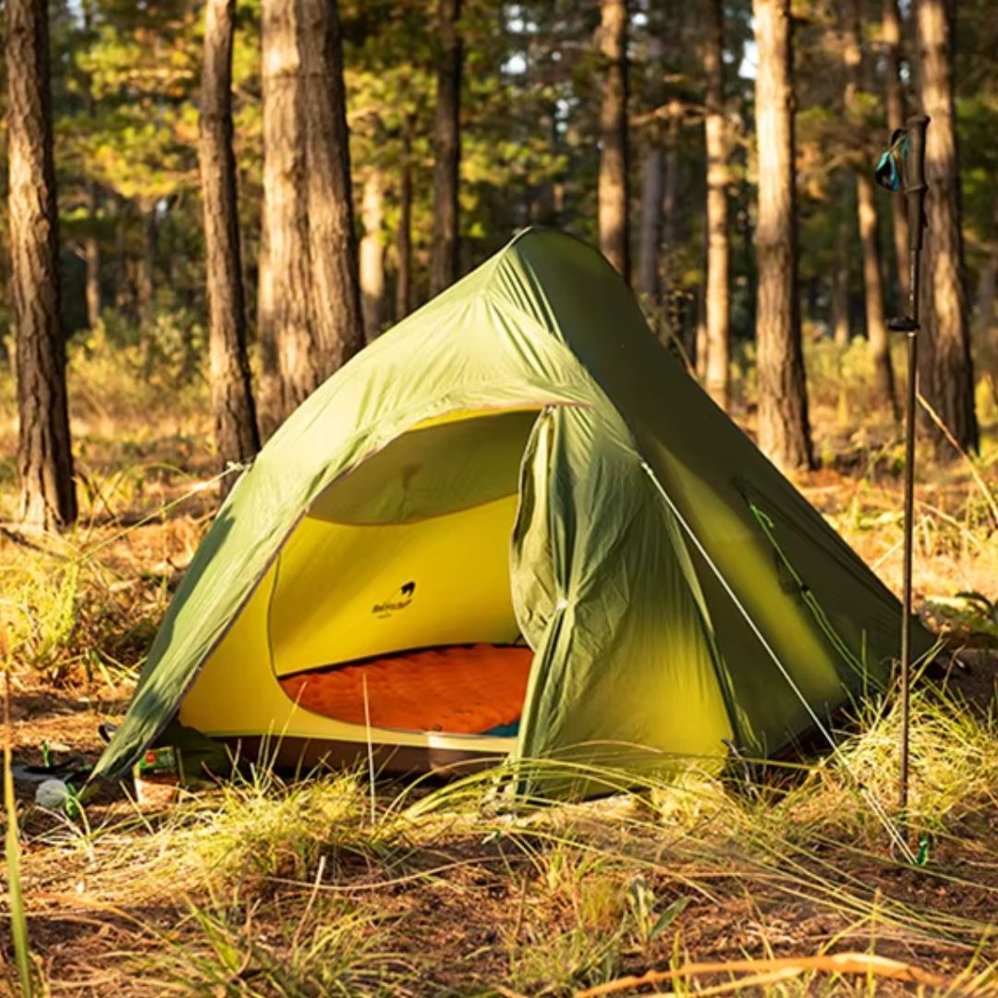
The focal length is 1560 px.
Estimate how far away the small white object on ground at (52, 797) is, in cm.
503.1
